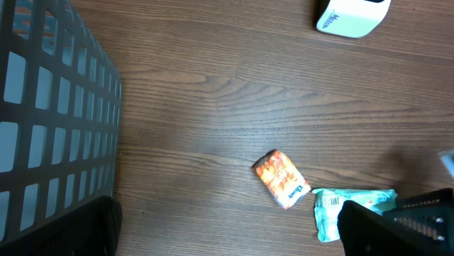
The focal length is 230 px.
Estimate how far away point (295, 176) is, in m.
0.34
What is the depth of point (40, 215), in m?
0.15
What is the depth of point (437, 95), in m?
0.40
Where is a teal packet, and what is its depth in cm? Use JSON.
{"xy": [377, 200], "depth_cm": 34.8}
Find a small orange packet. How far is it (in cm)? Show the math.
Location: (281, 177)
Edges: (265, 156), (298, 200)
Apparent size = √((298 − 265)² + (200 − 156)²) = 55 px
Physical size ≈ 8.2 cm
Depth = focal length × physical size / apparent size = 230 × 8.2 / 55 = 34.3 cm
